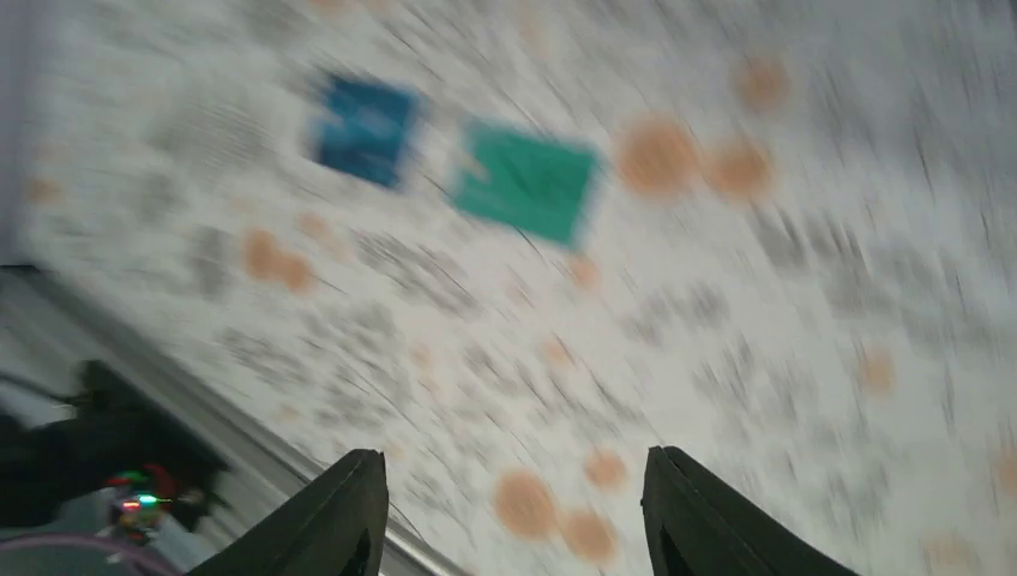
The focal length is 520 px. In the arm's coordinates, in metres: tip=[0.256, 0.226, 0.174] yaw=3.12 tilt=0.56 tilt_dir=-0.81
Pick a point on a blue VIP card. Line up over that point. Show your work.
Blue VIP card: pixel (365, 131)
Going straight down, the gripper lands at: (669, 341)
Error right in the picture ~ -0.192 m
Error up in the picture ~ 0.126 m
Picture right, in the arm's axes = (cos(yaw), sin(yaw)) = (cos(3.12), sin(3.12)) = (-1.000, 0.022)
Picture up, in the arm's axes = (-sin(yaw), cos(yaw)) = (-0.022, -1.000)
Move = error right * picture right + error up * picture up = -0.192 * (-1.000, 0.022) + 0.126 * (-0.022, -1.000) = (0.189, -0.130) m
New position = tip + move = (0.256, 0.226) + (0.189, -0.130) = (0.445, 0.096) m
Distance to move = sqrt(0.189**2 + (-0.130)**2) = 0.229 m
Lined up before the move (within 0.02 m)? 0.229 >= 0.02, so no
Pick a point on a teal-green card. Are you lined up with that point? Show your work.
Teal-green card: pixel (528, 174)
Going straight down, the gripper lands at: (669, 341)
Error right in the picture ~ -0.076 m
Error up in the picture ~ 0.088 m
Picture right, in the arm's axes = (cos(yaw), sin(yaw)) = (cos(3.12), sin(3.12)) = (-1.000, 0.022)
Picture up, in the arm's axes = (-sin(yaw), cos(yaw)) = (-0.022, -1.000)
Move = error right * picture right + error up * picture up = -0.076 * (-1.000, 0.022) + 0.088 * (-0.022, -1.000) = (0.074, -0.090) m
New position = tip + move = (0.256, 0.226) + (0.074, -0.090) = (0.330, 0.136) m
Distance to move = sqrt(0.074**2 + (-0.090)**2) = 0.117 m
Lined up (within 0.02 m)? 0.117 >= 0.02, so no
